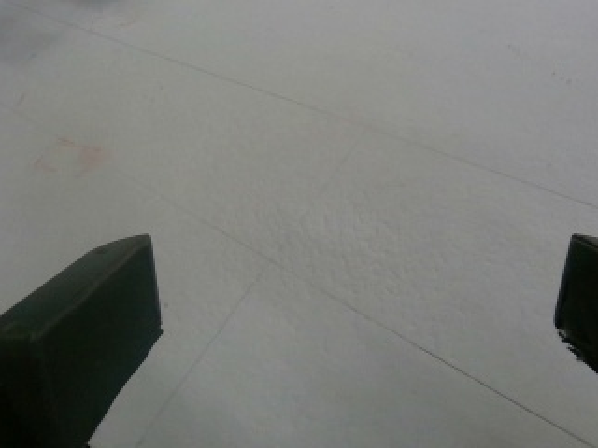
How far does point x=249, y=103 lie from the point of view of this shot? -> About 25.9 cm from the camera.
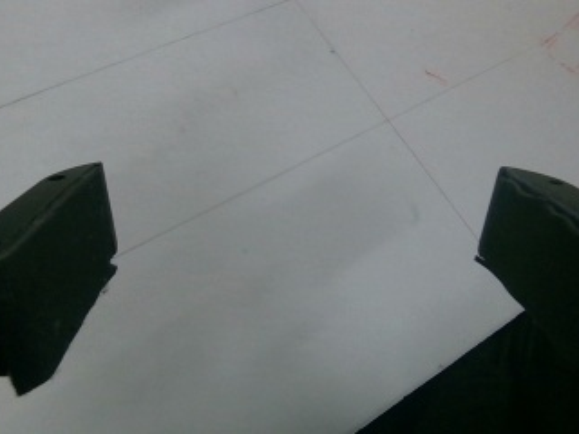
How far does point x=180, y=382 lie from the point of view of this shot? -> About 14.5 cm from the camera.
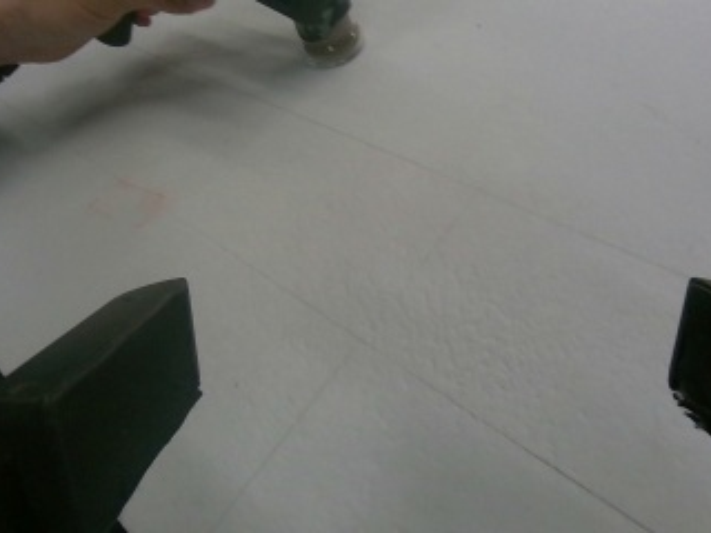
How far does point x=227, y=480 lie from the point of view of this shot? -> About 18.7 cm from the camera.
